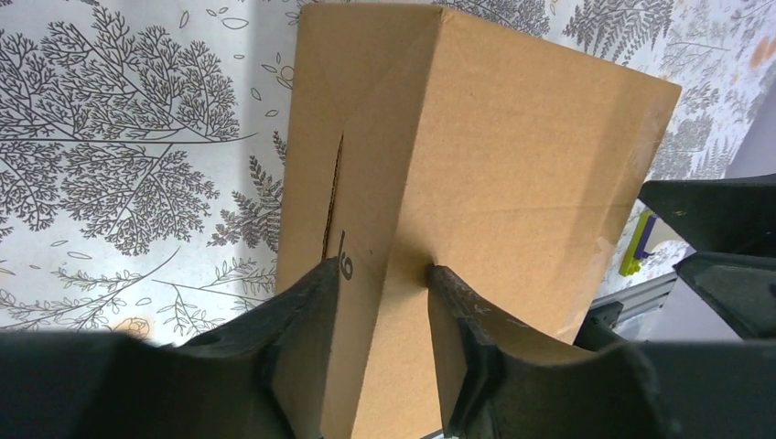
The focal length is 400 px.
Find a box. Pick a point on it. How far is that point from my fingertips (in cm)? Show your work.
Where the fingertips would meet: pixel (384, 273), depth ~ 14.9 cm
Box: pixel (475, 136), depth ~ 13.2 cm
Forward = object depth - fingertip depth = 13.2 - 14.9 = -1.7 cm
Right of the fingertips ~ 3.1 cm
Down from the fingertips ~ -4.8 cm
Straight-line distance = sqrt(forward**2 + right**2 + down**2) = sqrt((-1.7)**2 + 3.1**2 + (-4.8)**2) = 6.0 cm
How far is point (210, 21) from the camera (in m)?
0.171
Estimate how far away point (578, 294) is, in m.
0.230
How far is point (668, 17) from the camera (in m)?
0.361
